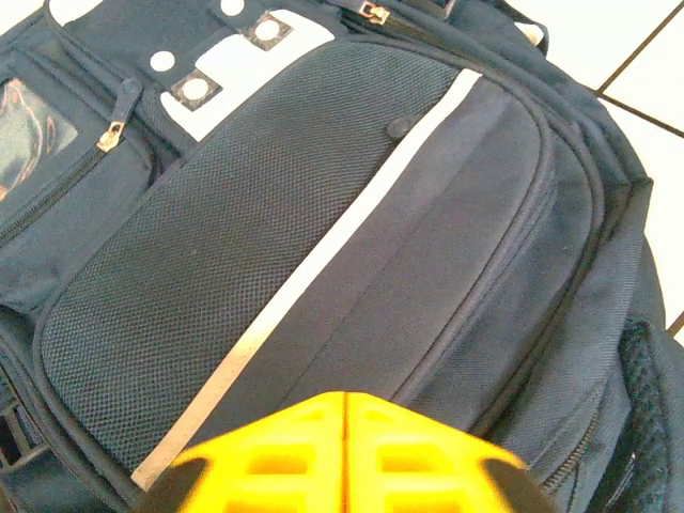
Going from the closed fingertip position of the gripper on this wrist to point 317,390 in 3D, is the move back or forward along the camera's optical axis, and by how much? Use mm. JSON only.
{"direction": "forward", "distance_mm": 65}

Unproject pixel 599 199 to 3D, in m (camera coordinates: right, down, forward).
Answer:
(0.103, -0.024, 0.166)

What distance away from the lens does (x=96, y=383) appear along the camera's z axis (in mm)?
176

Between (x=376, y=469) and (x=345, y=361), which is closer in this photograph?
(x=376, y=469)

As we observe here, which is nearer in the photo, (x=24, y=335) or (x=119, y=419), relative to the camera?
(x=119, y=419)

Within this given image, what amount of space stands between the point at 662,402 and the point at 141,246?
21.8cm

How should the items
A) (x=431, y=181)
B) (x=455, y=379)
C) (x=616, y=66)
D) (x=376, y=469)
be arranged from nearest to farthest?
1. (x=376, y=469)
2. (x=455, y=379)
3. (x=431, y=181)
4. (x=616, y=66)

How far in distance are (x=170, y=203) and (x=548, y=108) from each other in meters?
0.186

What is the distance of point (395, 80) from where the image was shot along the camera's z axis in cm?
21.4

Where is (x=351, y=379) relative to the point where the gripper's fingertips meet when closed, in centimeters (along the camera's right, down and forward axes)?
(0.3, 1.1, 6.4)

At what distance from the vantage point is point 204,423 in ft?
0.531

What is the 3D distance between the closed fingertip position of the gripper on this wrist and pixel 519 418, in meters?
0.079

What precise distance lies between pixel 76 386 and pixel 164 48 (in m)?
0.196

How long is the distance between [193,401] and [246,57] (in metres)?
0.189

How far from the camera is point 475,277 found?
0.163 meters

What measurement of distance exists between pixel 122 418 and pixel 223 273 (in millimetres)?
70

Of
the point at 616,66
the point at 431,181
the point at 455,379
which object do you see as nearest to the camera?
the point at 455,379

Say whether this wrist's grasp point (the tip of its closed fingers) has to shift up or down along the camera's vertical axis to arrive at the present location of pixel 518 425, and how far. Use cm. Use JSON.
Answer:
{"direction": "down", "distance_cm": 2.2}

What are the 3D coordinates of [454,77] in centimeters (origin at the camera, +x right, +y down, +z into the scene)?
(5.5, -8.7, 20.2)

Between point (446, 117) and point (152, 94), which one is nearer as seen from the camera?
point (446, 117)

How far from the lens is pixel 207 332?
0.175 meters

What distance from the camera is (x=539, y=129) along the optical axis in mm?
178

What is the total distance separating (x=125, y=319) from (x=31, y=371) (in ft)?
0.171

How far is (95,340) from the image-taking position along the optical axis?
0.599 feet

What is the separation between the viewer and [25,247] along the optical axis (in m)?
0.224

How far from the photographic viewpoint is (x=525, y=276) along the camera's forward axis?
16.4 cm

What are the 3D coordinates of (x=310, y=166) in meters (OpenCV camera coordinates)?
(-0.014, -0.044, 0.202)
